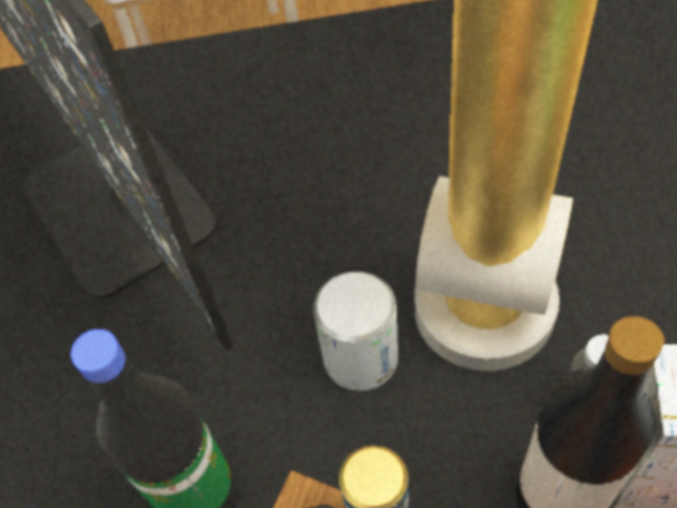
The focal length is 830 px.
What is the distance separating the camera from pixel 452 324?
0.81 metres

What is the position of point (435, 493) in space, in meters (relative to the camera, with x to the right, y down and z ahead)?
(0.089, 0.220, 0.751)

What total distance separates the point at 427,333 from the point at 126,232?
0.37m

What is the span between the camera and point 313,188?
37.97 inches

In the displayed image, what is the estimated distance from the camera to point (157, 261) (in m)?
0.91

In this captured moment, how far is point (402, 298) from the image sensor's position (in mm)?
871

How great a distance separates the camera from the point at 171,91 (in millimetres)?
1074

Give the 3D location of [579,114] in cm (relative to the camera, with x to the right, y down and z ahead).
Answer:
(27.8, -16.0, 99.2)

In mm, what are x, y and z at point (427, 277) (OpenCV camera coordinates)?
(78, 21, 735)

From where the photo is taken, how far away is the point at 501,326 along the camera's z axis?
801 mm

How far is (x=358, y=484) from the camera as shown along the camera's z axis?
624 mm

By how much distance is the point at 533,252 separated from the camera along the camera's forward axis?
0.70m

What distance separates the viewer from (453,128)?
602 millimetres
